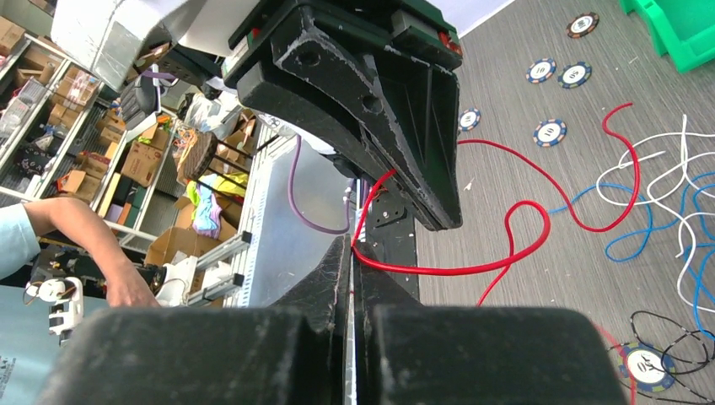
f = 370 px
Prompt: Pulled directly away from the camera, would the blue-rimmed chip @ (642, 366) lead the way ahead of the poker chip @ (550, 132)?
Response: No.

Prompt: To keep the blue-rimmed chip @ (642, 366) in view, which half of the photo should you cover, the left or right?
Response: Left.

